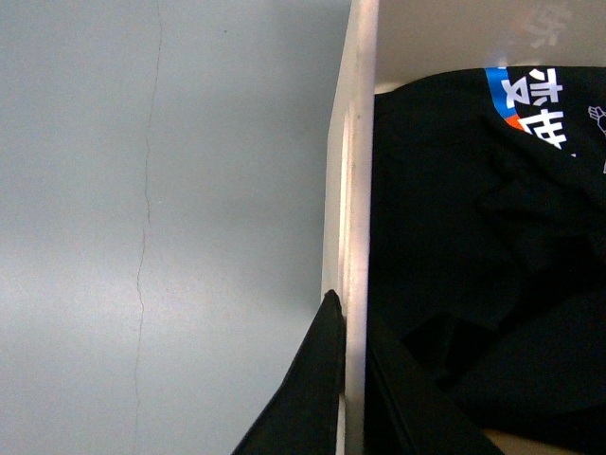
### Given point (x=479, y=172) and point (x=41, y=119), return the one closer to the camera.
point (x=479, y=172)

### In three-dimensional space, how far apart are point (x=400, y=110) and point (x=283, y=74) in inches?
~4.9 inches

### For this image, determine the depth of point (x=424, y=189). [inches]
~10.3 inches

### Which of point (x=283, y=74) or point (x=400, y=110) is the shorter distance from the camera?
point (x=400, y=110)

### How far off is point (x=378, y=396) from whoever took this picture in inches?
~2.7 inches

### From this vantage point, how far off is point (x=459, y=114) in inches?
~10.2 inches

